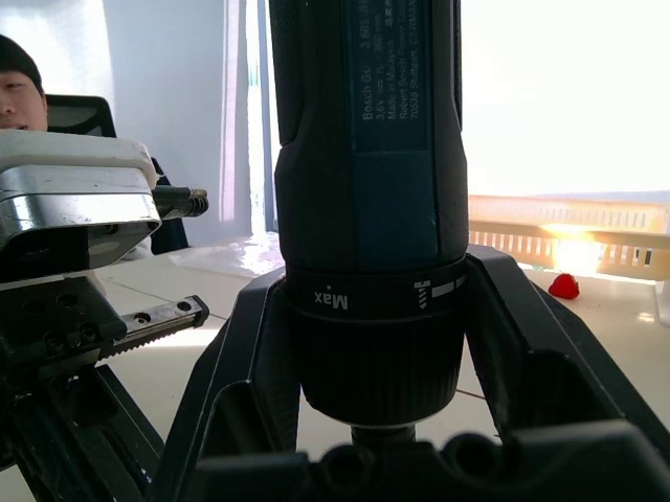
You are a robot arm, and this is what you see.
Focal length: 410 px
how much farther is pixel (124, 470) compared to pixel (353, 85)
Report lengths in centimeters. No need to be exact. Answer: Roughly 5 cm.
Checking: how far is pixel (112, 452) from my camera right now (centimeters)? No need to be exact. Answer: Roughly 12 cm.
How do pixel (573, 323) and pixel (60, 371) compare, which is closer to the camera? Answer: Pixel (573, 323).
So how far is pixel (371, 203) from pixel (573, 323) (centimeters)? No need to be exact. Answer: Roughly 4 cm.
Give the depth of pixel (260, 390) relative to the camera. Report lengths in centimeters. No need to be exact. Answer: Roughly 6 cm.
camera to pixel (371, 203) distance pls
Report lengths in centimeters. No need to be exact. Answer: Roughly 7 cm.
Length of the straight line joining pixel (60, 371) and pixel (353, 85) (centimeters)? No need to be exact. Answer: Roughly 13 cm.
